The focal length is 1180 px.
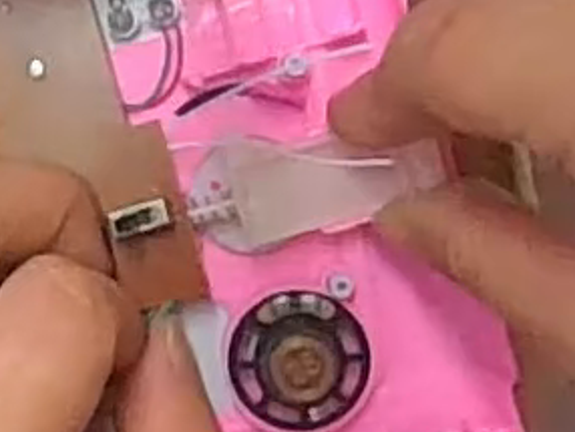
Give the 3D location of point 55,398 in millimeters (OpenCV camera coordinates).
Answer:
(-37, 29, 187)

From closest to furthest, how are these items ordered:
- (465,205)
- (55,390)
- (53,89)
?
1. (55,390)
2. (465,205)
3. (53,89)

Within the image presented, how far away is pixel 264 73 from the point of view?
242 millimetres

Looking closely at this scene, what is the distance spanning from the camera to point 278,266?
24.8cm

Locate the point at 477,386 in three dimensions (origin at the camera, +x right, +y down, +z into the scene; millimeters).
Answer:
(39, 35, 249)

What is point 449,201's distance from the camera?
8.46 inches

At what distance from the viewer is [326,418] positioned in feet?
0.802

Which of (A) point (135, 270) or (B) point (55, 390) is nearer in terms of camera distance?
(B) point (55, 390)

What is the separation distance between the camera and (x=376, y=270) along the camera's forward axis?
0.249m

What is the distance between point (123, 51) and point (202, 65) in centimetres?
1.6

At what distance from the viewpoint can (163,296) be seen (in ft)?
0.772

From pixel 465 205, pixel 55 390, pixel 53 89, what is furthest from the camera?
pixel 53 89

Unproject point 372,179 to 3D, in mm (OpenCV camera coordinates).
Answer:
(17, -7, 233)

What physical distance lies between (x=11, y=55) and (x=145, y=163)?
0.114ft

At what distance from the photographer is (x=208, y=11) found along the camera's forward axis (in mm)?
240

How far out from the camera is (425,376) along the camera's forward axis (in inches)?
9.81

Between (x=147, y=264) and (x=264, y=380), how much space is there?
0.034 meters

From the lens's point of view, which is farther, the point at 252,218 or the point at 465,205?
the point at 252,218

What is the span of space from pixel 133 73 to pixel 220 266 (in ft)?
0.145

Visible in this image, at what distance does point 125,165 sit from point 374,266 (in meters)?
0.056

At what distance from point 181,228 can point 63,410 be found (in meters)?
0.056

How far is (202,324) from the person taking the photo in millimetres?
248

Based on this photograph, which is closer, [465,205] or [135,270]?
[465,205]
